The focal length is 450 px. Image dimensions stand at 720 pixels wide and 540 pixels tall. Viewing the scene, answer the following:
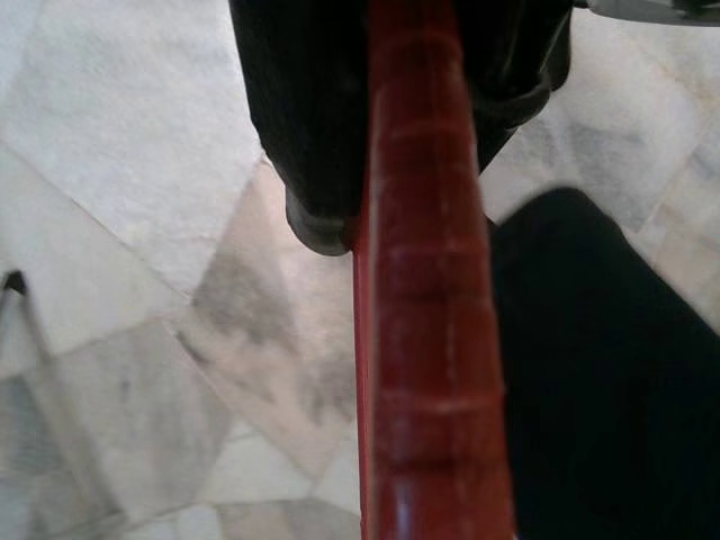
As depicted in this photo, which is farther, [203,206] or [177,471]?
[177,471]

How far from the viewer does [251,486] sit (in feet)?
2.402

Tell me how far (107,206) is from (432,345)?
0.683m

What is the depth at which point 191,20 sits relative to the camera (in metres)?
0.572

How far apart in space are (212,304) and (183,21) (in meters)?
0.378

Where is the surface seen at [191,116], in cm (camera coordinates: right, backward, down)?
(-22.7, -59.7, -21.5)

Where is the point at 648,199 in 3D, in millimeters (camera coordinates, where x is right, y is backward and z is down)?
(426, -661, -115)

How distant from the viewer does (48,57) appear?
575 mm

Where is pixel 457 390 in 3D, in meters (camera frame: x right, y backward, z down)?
(0.010, -0.047, 0.012)

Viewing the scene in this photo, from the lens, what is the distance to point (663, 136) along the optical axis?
2.104ft

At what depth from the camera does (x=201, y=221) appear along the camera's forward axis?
62.8cm

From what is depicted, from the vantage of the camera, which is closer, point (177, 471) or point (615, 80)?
point (615, 80)

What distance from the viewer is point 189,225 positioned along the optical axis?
62.9 cm

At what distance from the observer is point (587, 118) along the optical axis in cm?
62.8

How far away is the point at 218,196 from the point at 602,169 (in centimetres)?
54.9

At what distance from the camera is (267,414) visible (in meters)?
0.702

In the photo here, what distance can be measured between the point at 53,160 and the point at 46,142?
2.4cm

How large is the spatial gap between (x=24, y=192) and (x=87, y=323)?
198mm

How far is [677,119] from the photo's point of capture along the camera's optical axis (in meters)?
0.637

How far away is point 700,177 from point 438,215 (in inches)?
31.30
